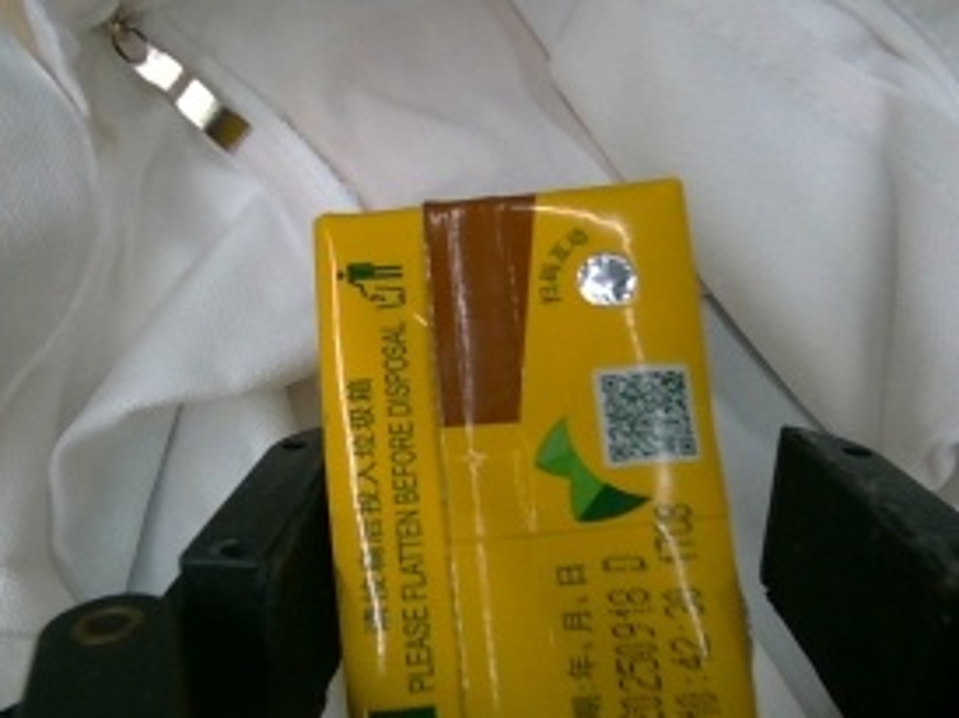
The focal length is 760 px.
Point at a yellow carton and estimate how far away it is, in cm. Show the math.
Position in the image: (544, 628)
Edge pixels: (333, 532), (723, 494)
Apparent size = √((723 − 333)² + (532 − 494)²) = 392 px
True size ≈ 3.8 cm
Distance from the camera = focal length × true size ÷ apparent size = 760 × 3.8 ÷ 392 = 7.4 cm
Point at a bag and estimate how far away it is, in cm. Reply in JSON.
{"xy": [929, 250], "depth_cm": 15.1}
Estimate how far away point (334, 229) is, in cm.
7.9
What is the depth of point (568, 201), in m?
0.080
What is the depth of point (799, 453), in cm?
9.1
